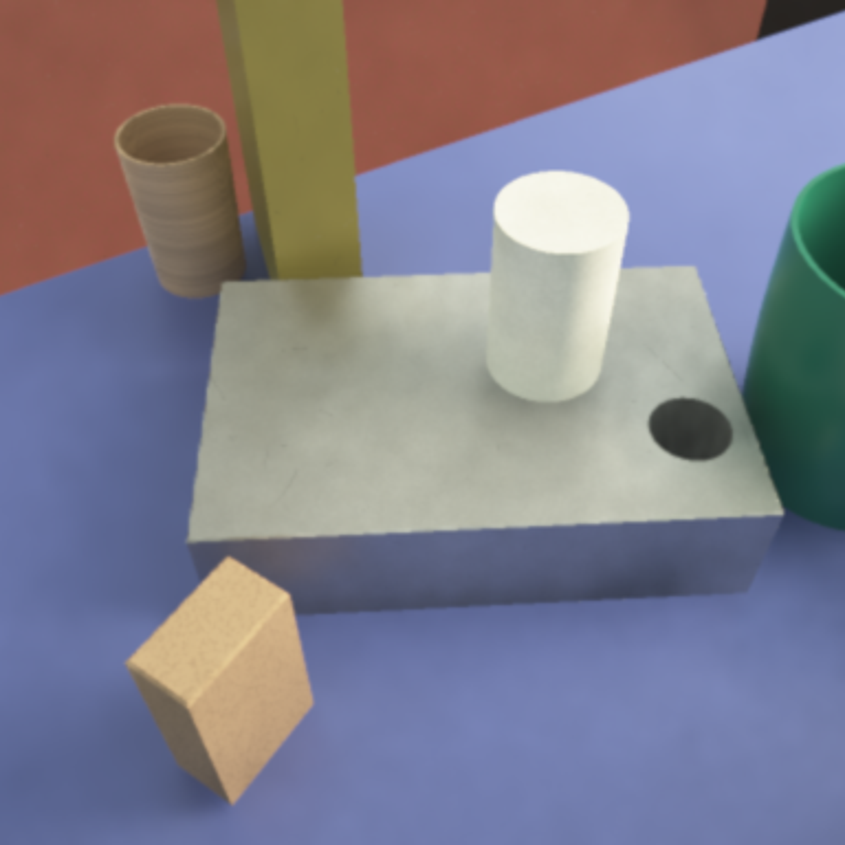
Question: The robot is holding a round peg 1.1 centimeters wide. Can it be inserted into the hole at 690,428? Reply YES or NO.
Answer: YES

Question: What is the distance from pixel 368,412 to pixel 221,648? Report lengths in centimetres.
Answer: ~8.2 centimeters

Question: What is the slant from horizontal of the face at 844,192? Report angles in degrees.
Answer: ~90 degrees

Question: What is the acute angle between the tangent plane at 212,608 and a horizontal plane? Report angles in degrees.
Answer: ~0 degrees

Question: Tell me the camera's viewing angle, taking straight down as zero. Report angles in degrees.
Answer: ~41 degrees

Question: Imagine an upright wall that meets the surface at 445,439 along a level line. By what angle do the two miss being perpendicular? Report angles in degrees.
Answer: ~0 degrees

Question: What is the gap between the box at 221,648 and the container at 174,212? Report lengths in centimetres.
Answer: ~14.3 centimeters

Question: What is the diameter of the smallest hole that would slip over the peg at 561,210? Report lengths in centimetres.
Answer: ~3.1 centimeters

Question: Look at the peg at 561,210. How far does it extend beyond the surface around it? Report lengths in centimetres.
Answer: ~5.0 centimeters

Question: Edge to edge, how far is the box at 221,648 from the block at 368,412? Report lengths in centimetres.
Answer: ~1.5 centimeters

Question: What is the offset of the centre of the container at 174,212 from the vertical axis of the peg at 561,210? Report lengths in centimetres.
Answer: ~13.9 centimeters

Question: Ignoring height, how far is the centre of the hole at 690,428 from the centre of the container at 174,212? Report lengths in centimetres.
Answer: ~18.3 centimeters

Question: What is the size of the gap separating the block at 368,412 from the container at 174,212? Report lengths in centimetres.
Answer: ~3.6 centimeters

